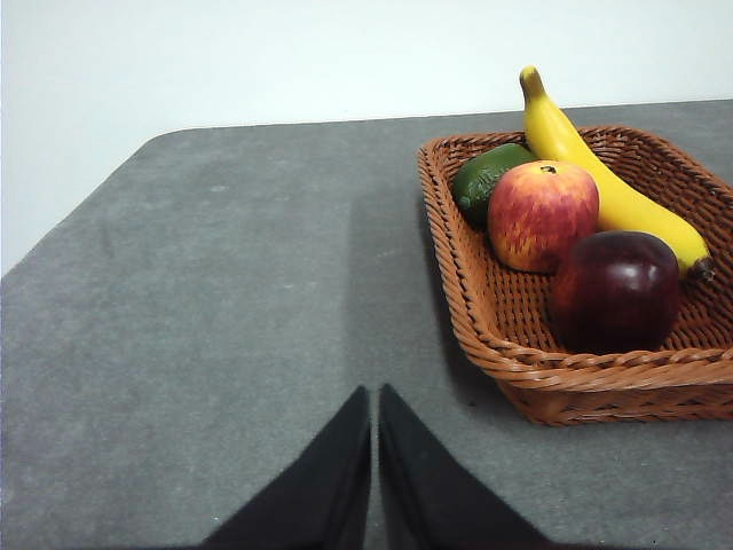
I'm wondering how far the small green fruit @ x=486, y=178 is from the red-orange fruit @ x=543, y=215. 0.075 m
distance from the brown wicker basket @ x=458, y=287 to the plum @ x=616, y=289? 0.075 m
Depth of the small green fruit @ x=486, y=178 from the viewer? 0.380 m
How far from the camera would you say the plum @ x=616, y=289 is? 0.252 m
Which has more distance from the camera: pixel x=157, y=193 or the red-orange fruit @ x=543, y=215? pixel x=157, y=193
